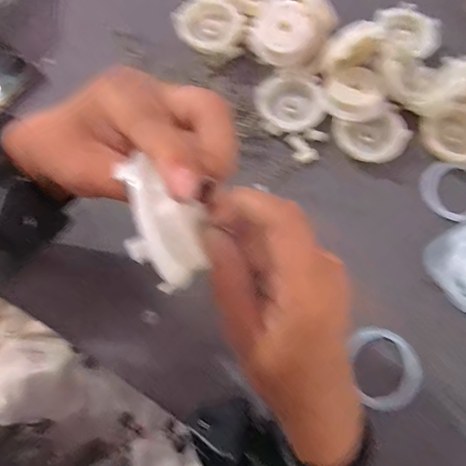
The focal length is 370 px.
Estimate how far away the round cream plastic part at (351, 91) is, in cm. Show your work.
Opposite edges: (323, 96), (385, 96)
Real span ≈ 5.6 cm
Span in pixels = 385 − 323 = 62 px
Distance = focal length × real span ÷ span in pixels = 370 × 5.6 ÷ 62 = 33.4 cm
